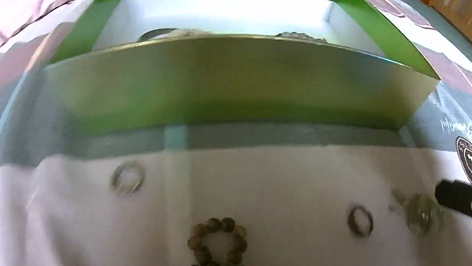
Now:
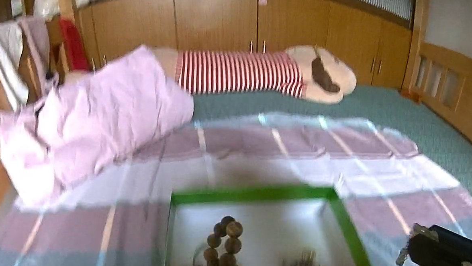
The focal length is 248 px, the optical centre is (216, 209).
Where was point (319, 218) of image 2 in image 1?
[326, 24]
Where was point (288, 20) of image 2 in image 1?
out of view
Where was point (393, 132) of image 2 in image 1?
[403, 4]
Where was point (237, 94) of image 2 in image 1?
out of view
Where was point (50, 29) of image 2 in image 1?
out of view
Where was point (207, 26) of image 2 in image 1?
out of view
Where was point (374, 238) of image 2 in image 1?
hidden
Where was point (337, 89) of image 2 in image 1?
out of view
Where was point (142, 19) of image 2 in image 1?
out of view
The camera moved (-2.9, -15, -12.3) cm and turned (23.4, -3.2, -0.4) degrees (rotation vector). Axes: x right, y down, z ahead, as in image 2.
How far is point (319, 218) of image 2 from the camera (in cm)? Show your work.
Same point in image 1: (326, 24)
Lens distortion: too large to triangulate
Depth: about 43.3 cm
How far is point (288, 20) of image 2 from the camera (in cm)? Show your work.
Same point in image 1: out of view, so can't triangulate
Depth: about 90.4 cm
